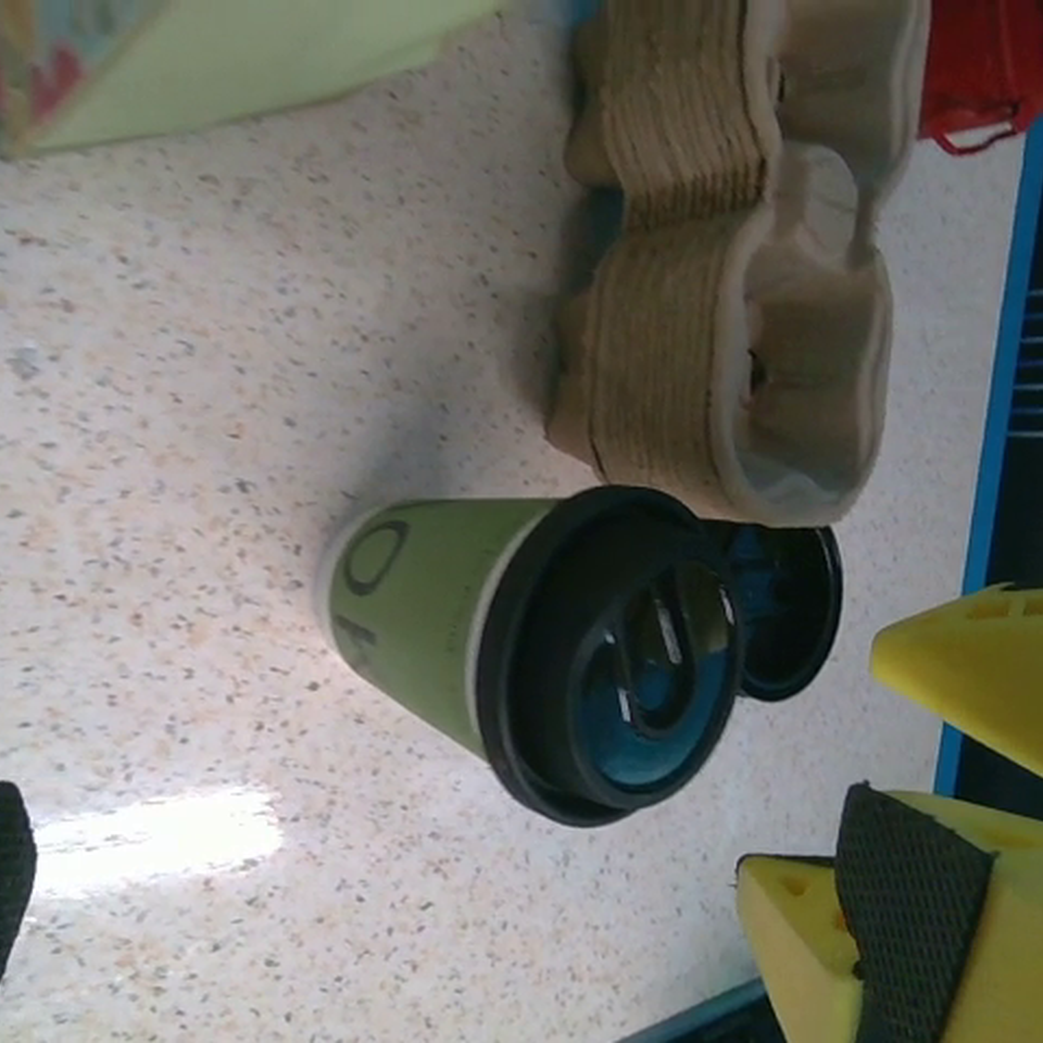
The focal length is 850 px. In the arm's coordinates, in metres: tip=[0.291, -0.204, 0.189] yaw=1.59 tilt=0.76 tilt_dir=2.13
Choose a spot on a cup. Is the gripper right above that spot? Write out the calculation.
Cup: at (559, 635)
Where the gripper would land: (26, 590)
Error right in the image ≈ 0.083 m
Error up in the image ≈ -0.002 m
Image right, in the arm's axes = (cos(yaw), sin(yaw)) = (cos(1.59), sin(1.59)) = (-0.019, 1.000)
Image up, in the arm's axes = (-sin(yaw), cos(yaw)) = (-1.000, -0.019)
Move = error right * image right + error up * image up = 0.083 * (-0.019, 1.000) + (-0.002) * (-1.000, -0.019) = (0.000, 0.083) m
Target = tip + move = (0.291, -0.204) + (0.000, 0.083) = (0.291, -0.121) m
Distance to move = sqrt(0.000^2 + 0.083^2) = 0.083 m
Lined up (within 0.02 m)? 0.083 >= 0.02, so no
